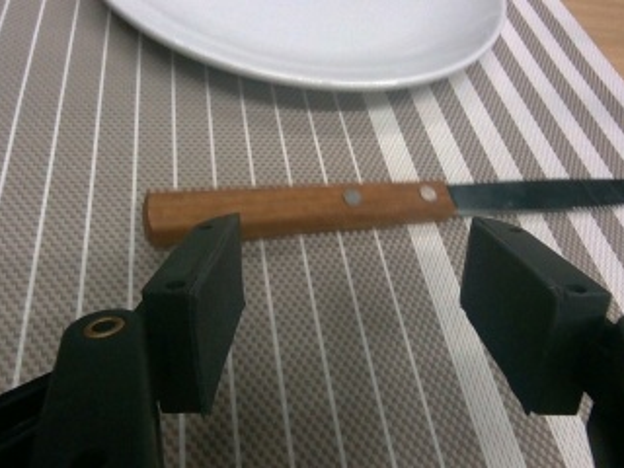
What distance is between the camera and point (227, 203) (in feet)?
0.40

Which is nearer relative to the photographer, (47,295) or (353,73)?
(47,295)

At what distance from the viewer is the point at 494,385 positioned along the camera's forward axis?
0.397 feet

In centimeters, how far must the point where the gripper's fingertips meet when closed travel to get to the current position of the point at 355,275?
2.0

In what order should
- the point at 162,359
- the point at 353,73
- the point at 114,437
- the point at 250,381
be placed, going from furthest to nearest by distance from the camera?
the point at 353,73 > the point at 250,381 > the point at 162,359 > the point at 114,437

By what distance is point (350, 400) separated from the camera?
0.369 feet

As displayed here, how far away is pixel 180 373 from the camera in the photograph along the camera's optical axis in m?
0.07

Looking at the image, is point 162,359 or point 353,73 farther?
point 353,73

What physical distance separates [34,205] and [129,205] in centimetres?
2.7

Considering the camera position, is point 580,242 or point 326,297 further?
point 580,242

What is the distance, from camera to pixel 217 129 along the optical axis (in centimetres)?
15.5

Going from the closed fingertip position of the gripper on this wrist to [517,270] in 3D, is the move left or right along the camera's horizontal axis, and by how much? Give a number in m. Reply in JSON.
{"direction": "right", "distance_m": 0.029}

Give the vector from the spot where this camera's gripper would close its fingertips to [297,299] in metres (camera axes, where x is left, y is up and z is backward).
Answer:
(0.015, -0.012, -0.012)

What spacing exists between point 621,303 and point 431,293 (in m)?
0.07

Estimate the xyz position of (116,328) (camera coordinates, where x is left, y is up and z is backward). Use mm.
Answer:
(31, -15, -68)

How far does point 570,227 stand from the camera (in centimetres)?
15.8

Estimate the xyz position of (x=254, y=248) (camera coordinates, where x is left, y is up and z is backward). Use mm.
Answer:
(18, -5, -132)

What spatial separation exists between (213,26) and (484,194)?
0.13m

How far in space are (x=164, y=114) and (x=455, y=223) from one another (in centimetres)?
11.2

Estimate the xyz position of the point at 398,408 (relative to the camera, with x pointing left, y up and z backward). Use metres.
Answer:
(-0.023, -0.047, -0.113)

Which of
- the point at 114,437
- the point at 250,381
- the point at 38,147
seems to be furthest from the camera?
the point at 38,147

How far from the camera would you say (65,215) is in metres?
0.13

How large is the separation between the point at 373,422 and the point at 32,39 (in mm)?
184

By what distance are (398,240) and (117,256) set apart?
8.8 centimetres

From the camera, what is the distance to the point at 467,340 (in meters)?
0.13

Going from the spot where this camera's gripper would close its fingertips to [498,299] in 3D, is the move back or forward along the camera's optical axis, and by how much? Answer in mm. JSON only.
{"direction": "back", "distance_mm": 26}

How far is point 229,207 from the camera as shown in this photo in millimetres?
121
